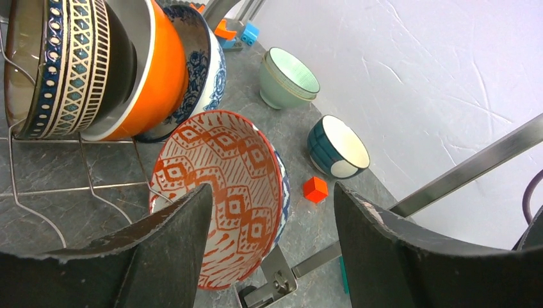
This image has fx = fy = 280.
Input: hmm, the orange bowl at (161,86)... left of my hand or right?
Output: Left, I think.
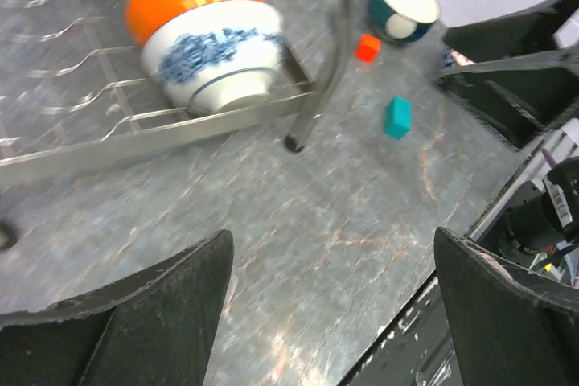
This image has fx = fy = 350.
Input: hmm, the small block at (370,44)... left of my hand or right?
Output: Right, I think.
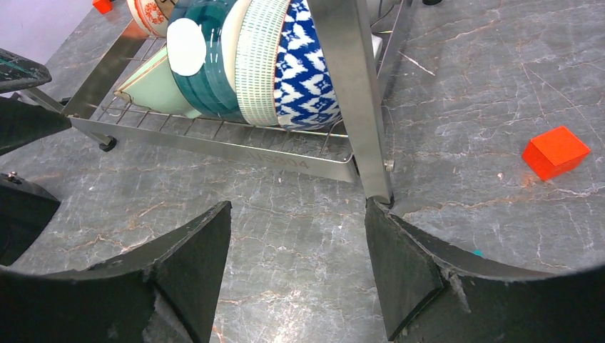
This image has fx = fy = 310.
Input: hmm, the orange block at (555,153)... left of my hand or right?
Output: Right, I think.
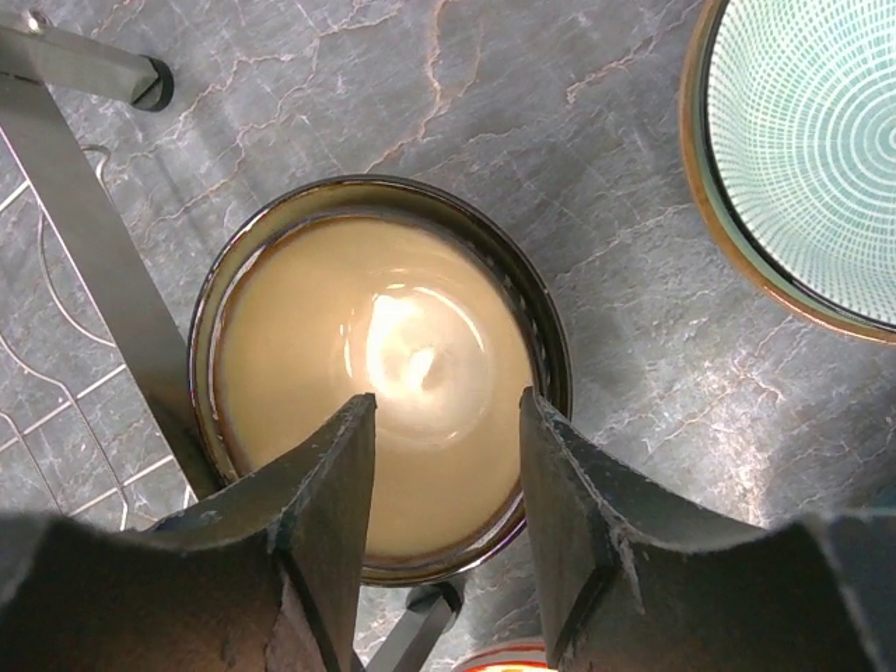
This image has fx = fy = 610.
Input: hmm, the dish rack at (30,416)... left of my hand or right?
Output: Left, I think.
